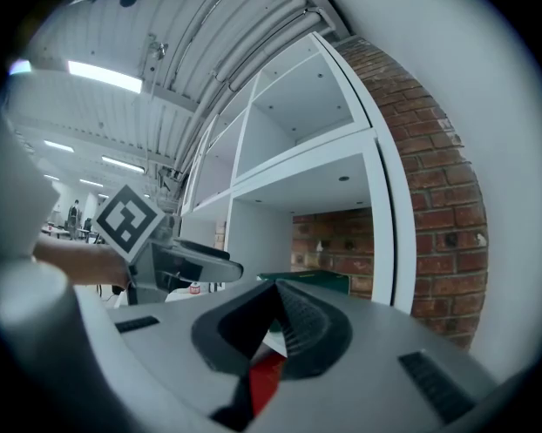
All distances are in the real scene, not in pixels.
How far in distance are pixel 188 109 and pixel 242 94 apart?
58.07 inches

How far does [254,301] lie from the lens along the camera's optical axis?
77 mm

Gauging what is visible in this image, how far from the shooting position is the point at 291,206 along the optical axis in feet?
1.058

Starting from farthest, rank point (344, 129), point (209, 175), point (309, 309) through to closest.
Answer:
1. point (209, 175)
2. point (344, 129)
3. point (309, 309)

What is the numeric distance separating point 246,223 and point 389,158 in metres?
0.281

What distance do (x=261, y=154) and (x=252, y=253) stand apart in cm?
27.7

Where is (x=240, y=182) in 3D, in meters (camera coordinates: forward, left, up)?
(0.281, 0.066, 0.075)

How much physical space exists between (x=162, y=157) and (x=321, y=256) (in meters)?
3.779

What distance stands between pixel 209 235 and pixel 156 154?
310.1 cm

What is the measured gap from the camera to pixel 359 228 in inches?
13.95

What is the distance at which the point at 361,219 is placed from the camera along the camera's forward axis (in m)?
0.355

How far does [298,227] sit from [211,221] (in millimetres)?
664

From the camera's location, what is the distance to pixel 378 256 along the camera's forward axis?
0.291 ft

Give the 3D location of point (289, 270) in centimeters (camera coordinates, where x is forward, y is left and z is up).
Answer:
(41.2, -6.1, -17.7)

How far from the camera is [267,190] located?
0.765ft

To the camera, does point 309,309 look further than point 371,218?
No

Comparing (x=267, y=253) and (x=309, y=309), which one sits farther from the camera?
(x=267, y=253)

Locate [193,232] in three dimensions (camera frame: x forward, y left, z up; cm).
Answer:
(82.4, 52.5, -10.8)

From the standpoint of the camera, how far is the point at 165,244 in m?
0.119

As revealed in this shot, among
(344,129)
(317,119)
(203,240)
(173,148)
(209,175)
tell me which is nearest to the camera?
(344,129)

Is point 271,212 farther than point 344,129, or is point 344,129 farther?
point 271,212

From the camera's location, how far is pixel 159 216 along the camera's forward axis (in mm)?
118

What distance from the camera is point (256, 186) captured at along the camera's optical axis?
0.757 feet
